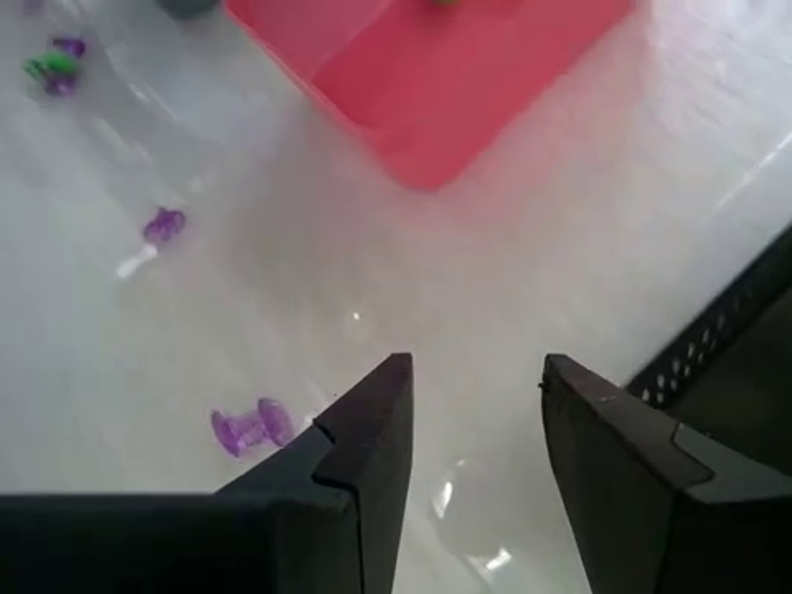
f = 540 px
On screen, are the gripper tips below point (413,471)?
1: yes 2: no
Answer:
2
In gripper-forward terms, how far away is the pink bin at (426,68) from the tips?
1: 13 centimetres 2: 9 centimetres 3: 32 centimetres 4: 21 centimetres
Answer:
4
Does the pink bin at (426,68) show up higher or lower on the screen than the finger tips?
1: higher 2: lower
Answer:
1
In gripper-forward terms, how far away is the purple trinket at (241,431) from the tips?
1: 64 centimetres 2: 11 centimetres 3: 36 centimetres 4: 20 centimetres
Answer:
2
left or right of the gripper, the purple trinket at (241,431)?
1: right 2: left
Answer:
2
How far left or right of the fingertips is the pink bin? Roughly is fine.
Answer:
left 2 centimetres
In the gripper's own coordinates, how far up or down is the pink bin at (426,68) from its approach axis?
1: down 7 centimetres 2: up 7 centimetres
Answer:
2
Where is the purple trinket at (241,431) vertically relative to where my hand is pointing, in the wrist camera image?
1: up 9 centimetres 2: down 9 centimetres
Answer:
2
